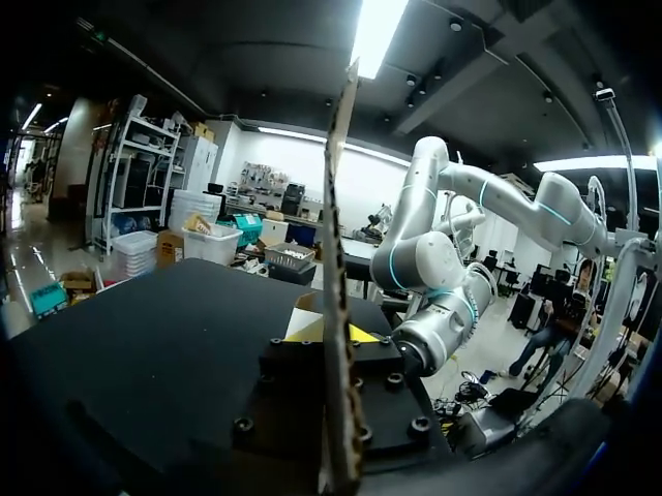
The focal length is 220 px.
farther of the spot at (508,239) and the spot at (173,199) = spot at (508,239)
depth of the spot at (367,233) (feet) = 14.5
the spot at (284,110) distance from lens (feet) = 13.6
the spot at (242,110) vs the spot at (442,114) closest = spot at (442,114)
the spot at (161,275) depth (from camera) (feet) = 1.5
